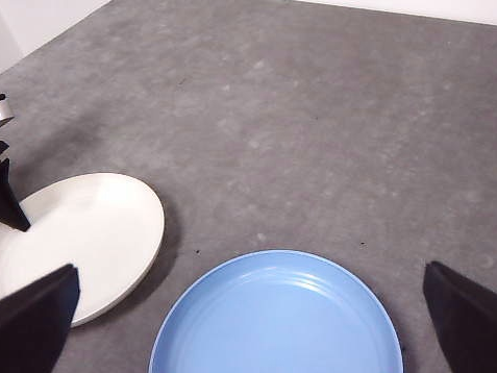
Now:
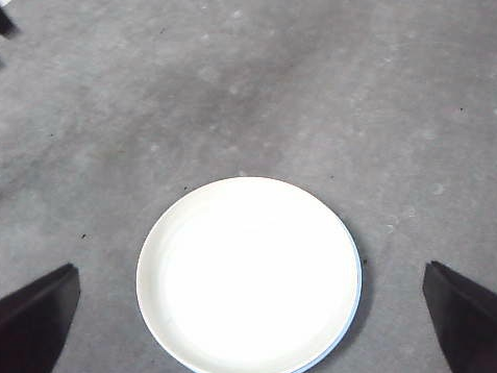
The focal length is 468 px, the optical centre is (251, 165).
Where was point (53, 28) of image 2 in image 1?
[73, 78]
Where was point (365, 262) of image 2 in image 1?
[404, 350]
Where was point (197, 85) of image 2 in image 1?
[215, 138]
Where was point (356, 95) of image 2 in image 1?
[388, 150]
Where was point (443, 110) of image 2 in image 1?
[487, 170]
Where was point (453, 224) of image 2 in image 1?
out of view
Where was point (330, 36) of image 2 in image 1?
[359, 88]
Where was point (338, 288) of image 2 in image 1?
out of view
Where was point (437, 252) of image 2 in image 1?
hidden
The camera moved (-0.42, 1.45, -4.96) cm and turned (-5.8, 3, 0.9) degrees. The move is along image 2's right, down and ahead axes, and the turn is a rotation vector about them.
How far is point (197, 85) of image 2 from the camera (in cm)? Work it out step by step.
Match in image 1: (215, 138)
Lens distortion: small
Corrected for the turn = (215, 138) rotated by (5.8, -3, -0.9) degrees = (189, 91)
Parallax in x = 189 - 197 = -8 px, too small to triangulate
Depth by eye ≈ 64.9 cm
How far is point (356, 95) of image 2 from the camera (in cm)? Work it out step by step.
Match in image 1: (388, 150)
Lens distortion: small
Corrected for the turn = (388, 150) rotated by (5.8, -3, -0.9) degrees = (362, 101)
Parallax in x = 362 - 356 = 6 px, too small to triangulate
Depth by eye ≈ 59.9 cm
